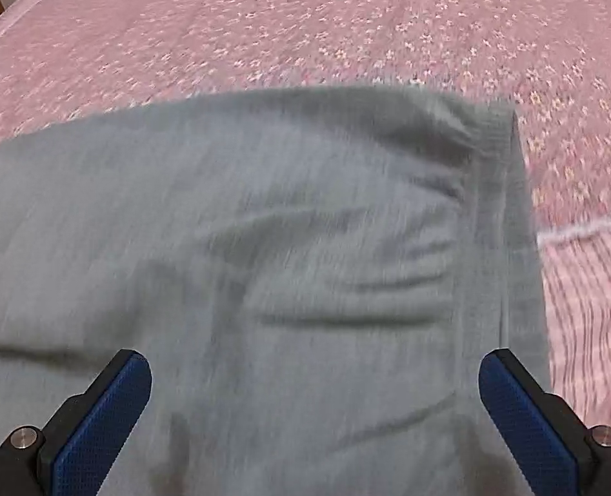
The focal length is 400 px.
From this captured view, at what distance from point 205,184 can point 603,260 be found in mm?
197

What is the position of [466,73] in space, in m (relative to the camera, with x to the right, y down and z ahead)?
(0.105, -0.114, 0.228)

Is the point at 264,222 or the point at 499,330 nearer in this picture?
the point at 499,330

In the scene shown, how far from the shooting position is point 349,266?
163 mm

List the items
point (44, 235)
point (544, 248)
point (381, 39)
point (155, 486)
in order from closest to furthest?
point (155, 486), point (544, 248), point (44, 235), point (381, 39)

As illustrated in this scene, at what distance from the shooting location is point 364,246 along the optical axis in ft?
0.554

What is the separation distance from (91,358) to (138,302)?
34 mm

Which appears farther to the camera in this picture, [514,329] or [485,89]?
[485,89]

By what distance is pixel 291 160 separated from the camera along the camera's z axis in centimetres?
20.1

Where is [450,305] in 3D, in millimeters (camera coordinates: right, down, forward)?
(57, 23, 149)

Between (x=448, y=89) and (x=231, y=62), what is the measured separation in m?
0.151

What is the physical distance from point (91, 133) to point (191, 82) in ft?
0.258

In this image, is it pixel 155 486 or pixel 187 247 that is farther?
pixel 187 247

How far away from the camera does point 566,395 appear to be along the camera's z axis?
12.2 cm

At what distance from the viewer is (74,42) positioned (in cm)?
35.0

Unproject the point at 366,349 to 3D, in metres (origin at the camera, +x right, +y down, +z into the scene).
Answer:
(0.023, 0.038, 0.146)

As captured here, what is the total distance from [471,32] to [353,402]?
27.4 cm

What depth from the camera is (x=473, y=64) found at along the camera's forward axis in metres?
0.232

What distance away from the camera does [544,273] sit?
14.9 cm

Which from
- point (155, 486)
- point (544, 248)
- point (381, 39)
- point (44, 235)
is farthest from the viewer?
point (381, 39)

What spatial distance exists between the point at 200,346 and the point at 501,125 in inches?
7.70

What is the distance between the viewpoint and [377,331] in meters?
0.148

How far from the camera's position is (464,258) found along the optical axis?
16.0cm
